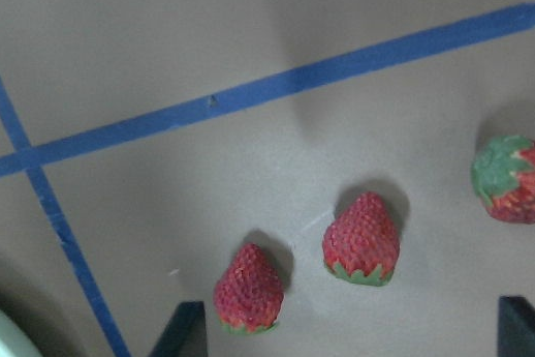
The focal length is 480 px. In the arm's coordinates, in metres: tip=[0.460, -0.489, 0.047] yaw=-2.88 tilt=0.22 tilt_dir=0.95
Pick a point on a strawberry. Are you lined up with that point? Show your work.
Strawberry: pixel (518, 172)
Going straight down, the gripper lands at: (355, 273)
Gap right in the image ≈ 0.056 m
Gap up in the image ≈ 0.043 m
Image right, in the arm's axes = (cos(yaw), sin(yaw)) = (cos(-2.88), sin(-2.88)) = (-0.966, -0.259)
Image up, in the arm's axes = (-sin(yaw), cos(yaw)) = (0.259, -0.966)
Move = gap right * image right + gap up * image up = 0.056 * (-0.966, -0.259) + 0.043 * (0.259, -0.966) = (-0.043, -0.056) m
Target = tip + move = (0.460, -0.489) + (-0.043, -0.056) = (0.417, -0.545) m
Length of the move = sqrt((-0.043)^2 + (-0.056)^2) = 0.071 m
Lined up (within 0.02 m)? 0.071 >= 0.02, so no
